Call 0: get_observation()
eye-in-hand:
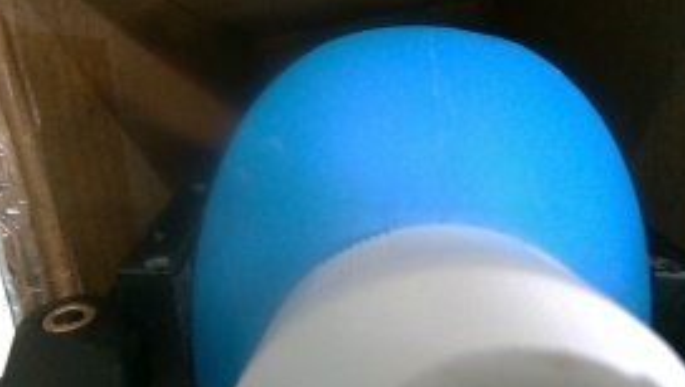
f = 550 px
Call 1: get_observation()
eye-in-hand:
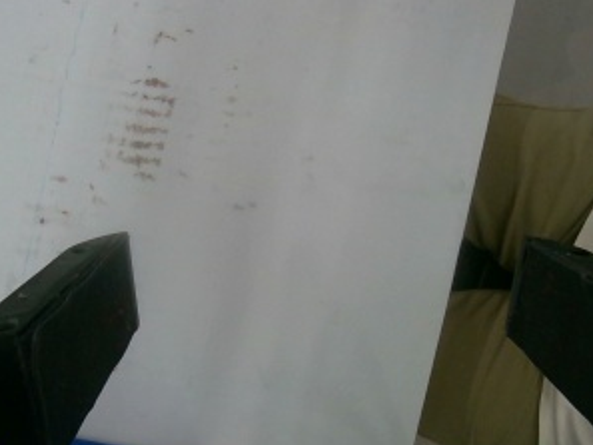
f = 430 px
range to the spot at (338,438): 311 millimetres
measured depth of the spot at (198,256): 303 millimetres
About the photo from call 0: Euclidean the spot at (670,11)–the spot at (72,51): 93 millimetres
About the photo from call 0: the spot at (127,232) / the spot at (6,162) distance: 24 millimetres
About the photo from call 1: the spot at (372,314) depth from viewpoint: 314 millimetres
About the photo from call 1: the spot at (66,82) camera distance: 298 millimetres
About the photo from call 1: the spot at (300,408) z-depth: 309 millimetres
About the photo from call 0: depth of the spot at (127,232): 83 millimetres
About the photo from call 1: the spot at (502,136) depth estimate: 443 millimetres
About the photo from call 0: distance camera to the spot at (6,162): 62 millimetres
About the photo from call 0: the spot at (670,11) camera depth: 88 millimetres
